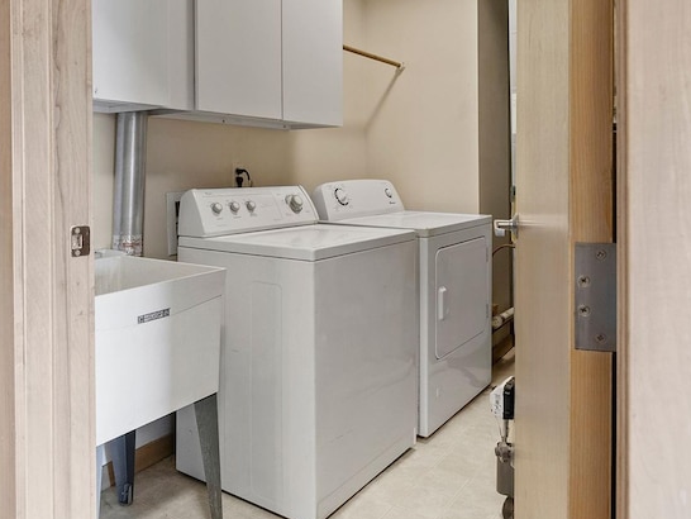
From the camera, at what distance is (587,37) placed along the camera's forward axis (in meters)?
0.51

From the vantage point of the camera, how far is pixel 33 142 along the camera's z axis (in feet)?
3.15

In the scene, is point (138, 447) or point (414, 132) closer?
point (138, 447)

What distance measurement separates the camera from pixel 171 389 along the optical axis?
5.23ft

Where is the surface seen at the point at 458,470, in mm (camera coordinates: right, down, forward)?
(452, 841, 2257)

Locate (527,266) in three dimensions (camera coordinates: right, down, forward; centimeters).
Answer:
(34, 1, 107)

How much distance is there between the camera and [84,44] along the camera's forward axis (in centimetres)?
103

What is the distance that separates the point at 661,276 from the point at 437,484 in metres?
1.93

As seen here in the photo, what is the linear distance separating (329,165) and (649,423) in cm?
296

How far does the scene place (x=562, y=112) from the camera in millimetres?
631

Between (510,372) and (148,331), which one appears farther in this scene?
(510,372)

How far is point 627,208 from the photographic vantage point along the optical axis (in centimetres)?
44

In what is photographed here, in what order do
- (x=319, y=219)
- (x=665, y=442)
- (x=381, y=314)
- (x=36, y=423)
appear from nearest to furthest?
(x=665, y=442), (x=36, y=423), (x=381, y=314), (x=319, y=219)

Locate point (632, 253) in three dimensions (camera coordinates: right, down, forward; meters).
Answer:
(0.22, 0.00, 0.44)

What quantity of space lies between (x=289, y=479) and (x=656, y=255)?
5.62ft

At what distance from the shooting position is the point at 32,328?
98cm

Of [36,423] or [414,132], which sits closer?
[36,423]

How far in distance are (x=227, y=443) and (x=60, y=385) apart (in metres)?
1.15

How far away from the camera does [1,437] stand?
0.99 m

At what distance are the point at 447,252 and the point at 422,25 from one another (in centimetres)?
160

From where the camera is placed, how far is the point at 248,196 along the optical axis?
7.82 feet

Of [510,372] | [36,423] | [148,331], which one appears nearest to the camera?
[36,423]

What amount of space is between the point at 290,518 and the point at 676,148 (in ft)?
5.99
